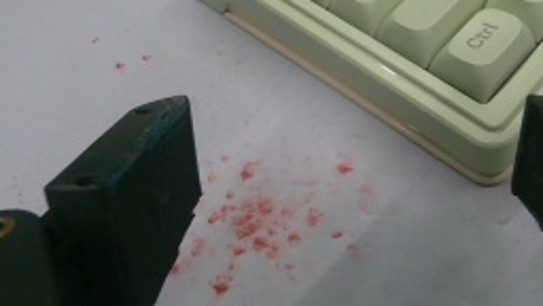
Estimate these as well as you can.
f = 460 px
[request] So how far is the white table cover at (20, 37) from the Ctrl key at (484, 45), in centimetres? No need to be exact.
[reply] 21
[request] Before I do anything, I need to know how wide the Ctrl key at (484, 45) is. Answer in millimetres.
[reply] 23
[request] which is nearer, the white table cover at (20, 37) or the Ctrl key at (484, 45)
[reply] Ctrl key
